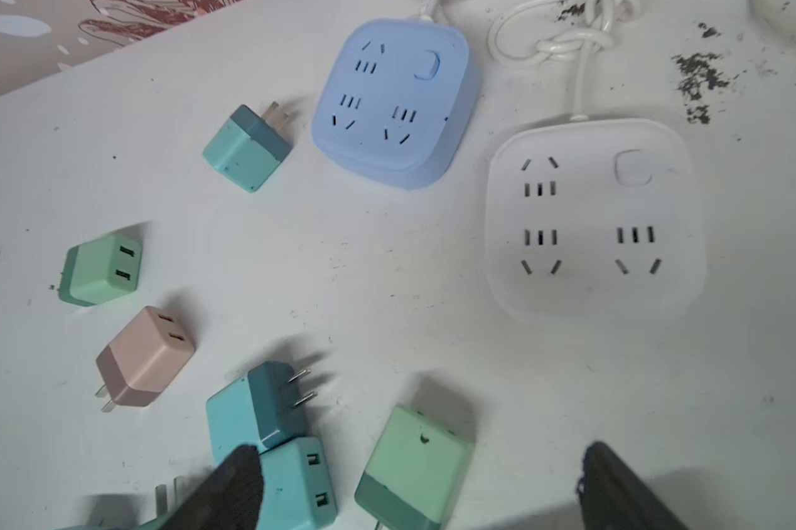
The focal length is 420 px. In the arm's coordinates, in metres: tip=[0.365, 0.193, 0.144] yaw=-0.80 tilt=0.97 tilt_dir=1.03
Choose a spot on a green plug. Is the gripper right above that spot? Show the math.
Green plug: at (418, 465)
Going straight down, the gripper lands at: (512, 452)
Error right in the picture: about -0.040 m
Error up in the picture: about -0.004 m
Picture right, in the arm's axes = (cos(yaw), sin(yaw)) = (cos(-0.80), sin(-0.80)) = (0.697, -0.717)
Picture up, in the arm's axes = (-sin(yaw), cos(yaw)) = (0.717, 0.697)
Move = error right * picture right + error up * picture up = -0.040 * (0.697, -0.717) + (-0.004) * (0.717, 0.697) = (-0.031, 0.026) m
New position = tip + move = (0.365, 0.193) + (-0.031, 0.026) = (0.334, 0.219) m
Length of the move = sqrt((-0.031)^2 + 0.026^2) = 0.040 m
Lined up (within 0.02 m)? 0.040 >= 0.02, so no
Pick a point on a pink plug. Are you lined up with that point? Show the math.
Pink plug: at (145, 355)
Going straight down, the gripper lands at: (512, 452)
Error right in the picture: about -0.216 m
Error up in the picture: about 0.051 m
Picture right, in the arm's axes = (cos(yaw), sin(yaw)) = (cos(-0.80), sin(-0.80)) = (0.697, -0.717)
Picture up, in the arm's axes = (-sin(yaw), cos(yaw)) = (0.717, 0.697)
Move = error right * picture right + error up * picture up = -0.216 * (0.697, -0.717) + 0.051 * (0.717, 0.697) = (-0.114, 0.190) m
New position = tip + move = (0.365, 0.193) + (-0.114, 0.190) = (0.251, 0.383) m
Length of the move = sqrt((-0.114)^2 + 0.190^2) = 0.222 m
Lined up (within 0.02 m)? 0.222 >= 0.02, so no
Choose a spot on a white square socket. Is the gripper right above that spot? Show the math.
White square socket: at (594, 217)
Going straight down, the gripper lands at: (512, 452)
Error right in the picture: about 0.054 m
Error up in the picture: about 0.096 m
Picture right, in the arm's axes = (cos(yaw), sin(yaw)) = (cos(-0.80), sin(-0.80)) = (0.697, -0.717)
Picture up, in the arm's axes = (-sin(yaw), cos(yaw)) = (0.717, 0.697)
Move = error right * picture right + error up * picture up = 0.054 * (0.697, -0.717) + 0.096 * (0.717, 0.697) = (0.106, 0.028) m
New position = tip + move = (0.365, 0.193) + (0.106, 0.028) = (0.471, 0.221) m
Length of the move = sqrt(0.106^2 + 0.028^2) = 0.110 m
Lined up (within 0.02 m)? 0.110 >= 0.02, so no
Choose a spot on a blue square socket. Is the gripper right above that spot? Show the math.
Blue square socket: at (394, 104)
Going straight down, the gripper lands at: (512, 452)
Error right in the picture: about -0.048 m
Error up in the picture: about 0.183 m
Picture right, in the arm's axes = (cos(yaw), sin(yaw)) = (cos(-0.80), sin(-0.80)) = (0.697, -0.717)
Picture up, in the arm's axes = (-sin(yaw), cos(yaw)) = (0.717, 0.697)
Move = error right * picture right + error up * picture up = -0.048 * (0.697, -0.717) + 0.183 * (0.717, 0.697) = (0.098, 0.162) m
New position = tip + move = (0.365, 0.193) + (0.098, 0.162) = (0.463, 0.355) m
Length of the move = sqrt(0.098^2 + 0.162^2) = 0.189 m
Lined up (within 0.02 m)? 0.189 >= 0.02, so no
